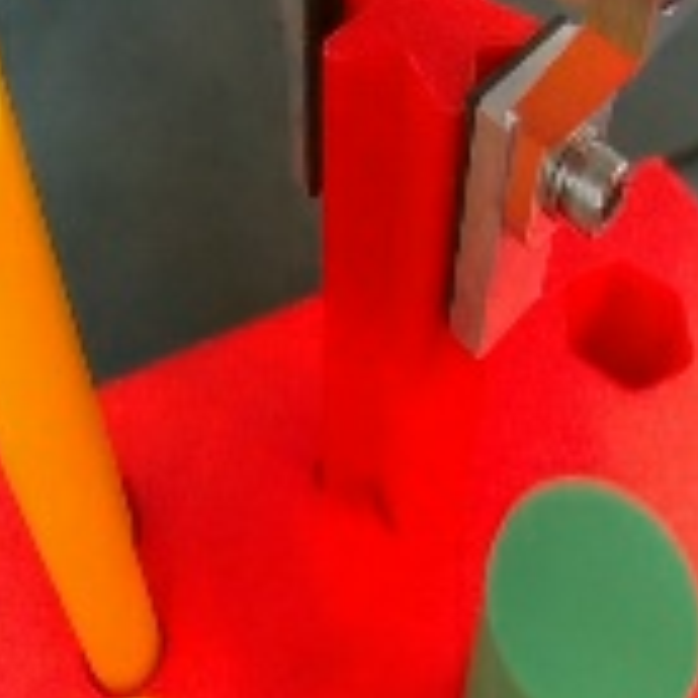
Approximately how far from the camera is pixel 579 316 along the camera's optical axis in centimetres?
23.2

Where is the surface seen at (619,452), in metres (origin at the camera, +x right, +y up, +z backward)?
(0.065, -0.019, -0.189)

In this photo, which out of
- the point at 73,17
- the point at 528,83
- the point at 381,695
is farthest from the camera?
the point at 73,17

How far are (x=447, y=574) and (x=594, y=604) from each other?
2.44 inches

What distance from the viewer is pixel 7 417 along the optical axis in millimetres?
116

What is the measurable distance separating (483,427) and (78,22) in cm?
15.5

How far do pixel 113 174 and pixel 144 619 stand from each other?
0.423ft

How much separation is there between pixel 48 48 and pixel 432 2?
16.2 cm

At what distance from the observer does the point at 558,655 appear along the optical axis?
0.365ft

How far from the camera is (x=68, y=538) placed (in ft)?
0.44

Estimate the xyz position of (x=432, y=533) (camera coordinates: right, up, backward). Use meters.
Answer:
(0.019, -0.031, -0.175)

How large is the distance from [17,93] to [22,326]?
0.511ft

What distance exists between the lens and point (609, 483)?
185mm

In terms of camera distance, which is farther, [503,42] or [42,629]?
[42,629]

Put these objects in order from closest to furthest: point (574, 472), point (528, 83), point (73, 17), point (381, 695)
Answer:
point (528, 83) < point (381, 695) < point (574, 472) < point (73, 17)

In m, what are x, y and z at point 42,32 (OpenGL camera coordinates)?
(-0.093, 0.072, -0.243)

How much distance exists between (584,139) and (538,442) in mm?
92

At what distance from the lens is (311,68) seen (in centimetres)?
13.6

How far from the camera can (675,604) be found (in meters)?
0.11

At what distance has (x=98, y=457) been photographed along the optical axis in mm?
131

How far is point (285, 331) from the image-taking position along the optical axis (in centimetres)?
21.2

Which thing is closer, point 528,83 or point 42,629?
point 528,83

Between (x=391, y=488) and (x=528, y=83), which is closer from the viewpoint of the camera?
(x=528, y=83)
